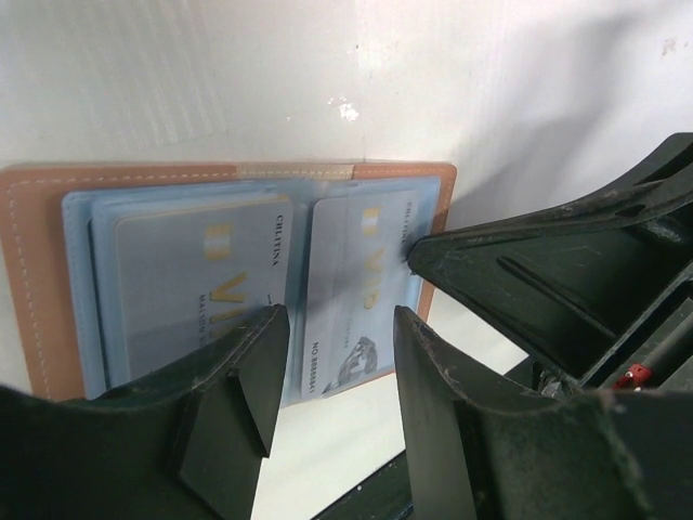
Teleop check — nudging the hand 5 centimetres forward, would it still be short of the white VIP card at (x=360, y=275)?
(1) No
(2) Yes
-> 1
